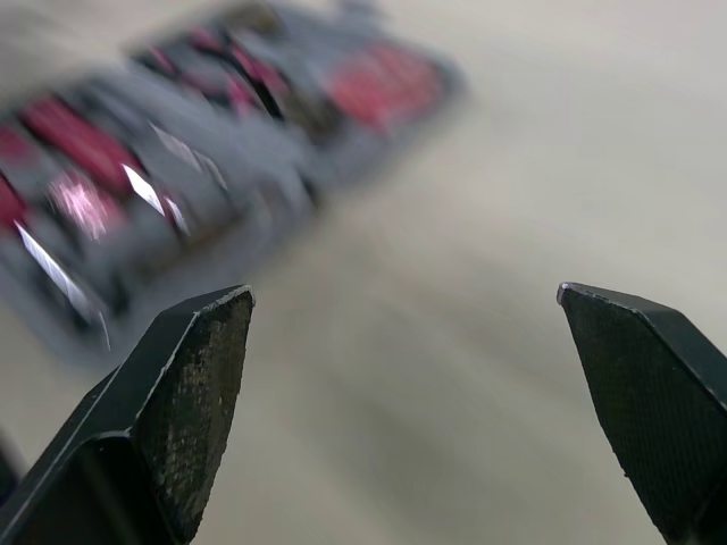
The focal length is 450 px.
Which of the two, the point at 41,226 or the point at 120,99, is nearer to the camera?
the point at 41,226

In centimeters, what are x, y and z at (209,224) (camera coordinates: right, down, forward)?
(-7.0, -2.3, 20.0)

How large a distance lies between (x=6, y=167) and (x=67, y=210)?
5.7cm

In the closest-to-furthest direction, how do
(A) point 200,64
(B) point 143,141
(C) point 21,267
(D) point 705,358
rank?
(D) point 705,358, (C) point 21,267, (B) point 143,141, (A) point 200,64

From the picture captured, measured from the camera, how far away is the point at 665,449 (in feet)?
0.22

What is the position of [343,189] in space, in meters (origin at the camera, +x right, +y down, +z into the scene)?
(-0.010, -0.044, 0.225)

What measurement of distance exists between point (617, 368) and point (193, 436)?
73mm

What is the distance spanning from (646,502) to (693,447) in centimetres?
1.6

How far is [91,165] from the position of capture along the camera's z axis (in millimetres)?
226

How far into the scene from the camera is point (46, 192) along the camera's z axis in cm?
21.7

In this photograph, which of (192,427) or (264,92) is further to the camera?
(264,92)

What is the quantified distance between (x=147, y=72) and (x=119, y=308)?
178 millimetres

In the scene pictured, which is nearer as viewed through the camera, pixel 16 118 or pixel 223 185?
pixel 223 185

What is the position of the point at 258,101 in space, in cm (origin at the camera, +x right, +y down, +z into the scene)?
(-6.1, -10.0, 25.2)

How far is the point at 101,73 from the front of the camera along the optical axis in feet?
0.91

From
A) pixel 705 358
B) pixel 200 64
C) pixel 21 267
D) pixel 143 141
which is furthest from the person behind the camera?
pixel 200 64

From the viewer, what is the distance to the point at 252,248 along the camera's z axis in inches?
7.60

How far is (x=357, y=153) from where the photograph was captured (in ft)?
0.74

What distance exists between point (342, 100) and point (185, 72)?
0.351 feet

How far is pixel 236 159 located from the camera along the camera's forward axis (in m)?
0.23

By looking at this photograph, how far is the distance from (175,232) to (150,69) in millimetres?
145

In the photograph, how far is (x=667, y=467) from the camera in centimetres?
6.6

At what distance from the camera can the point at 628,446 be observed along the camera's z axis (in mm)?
76
